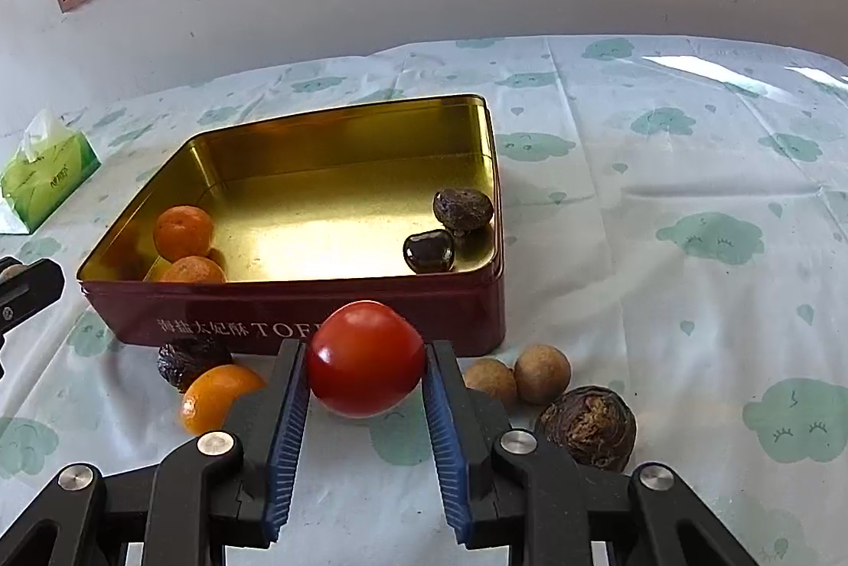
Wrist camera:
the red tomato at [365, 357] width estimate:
1.1 in
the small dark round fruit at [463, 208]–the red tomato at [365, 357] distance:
6.3 in
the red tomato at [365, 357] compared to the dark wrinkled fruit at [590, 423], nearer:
the red tomato
